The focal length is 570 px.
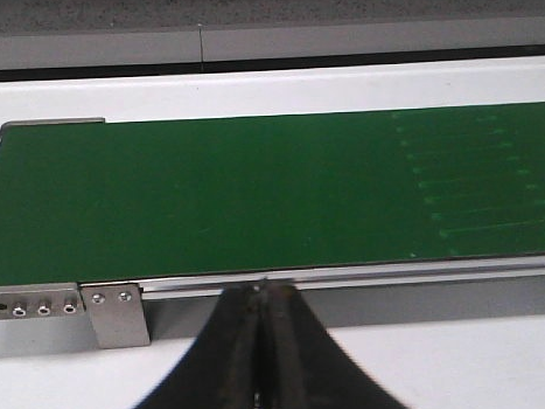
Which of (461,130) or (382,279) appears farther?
(461,130)

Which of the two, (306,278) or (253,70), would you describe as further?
(253,70)

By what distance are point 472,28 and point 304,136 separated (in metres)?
0.287

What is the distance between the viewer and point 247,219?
373mm

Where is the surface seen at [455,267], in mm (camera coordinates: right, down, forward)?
(112, 38, 357)

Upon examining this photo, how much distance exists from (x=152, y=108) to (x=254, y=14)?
0.136 m

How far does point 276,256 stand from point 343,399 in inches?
10.92

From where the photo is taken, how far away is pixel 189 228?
1.202ft

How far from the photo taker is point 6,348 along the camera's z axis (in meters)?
0.380

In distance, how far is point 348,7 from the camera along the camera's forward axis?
22.13 inches

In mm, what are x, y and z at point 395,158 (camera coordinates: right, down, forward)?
(89, -34, 418)

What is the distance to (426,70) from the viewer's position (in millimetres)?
611

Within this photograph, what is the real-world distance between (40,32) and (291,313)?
536 millimetres

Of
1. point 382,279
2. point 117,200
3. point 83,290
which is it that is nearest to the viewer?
point 83,290

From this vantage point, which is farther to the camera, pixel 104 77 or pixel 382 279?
pixel 104 77

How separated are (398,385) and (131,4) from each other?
1.331 ft

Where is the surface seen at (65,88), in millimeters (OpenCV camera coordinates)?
(-211, -119, 578)

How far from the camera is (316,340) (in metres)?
0.093

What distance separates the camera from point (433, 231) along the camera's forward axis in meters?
0.370

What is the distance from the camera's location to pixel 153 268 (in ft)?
1.127

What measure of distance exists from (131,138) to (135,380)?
6.80 inches

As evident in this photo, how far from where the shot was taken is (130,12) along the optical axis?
0.542 metres

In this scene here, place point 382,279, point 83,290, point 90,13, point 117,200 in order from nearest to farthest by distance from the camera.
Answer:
point 83,290
point 382,279
point 117,200
point 90,13
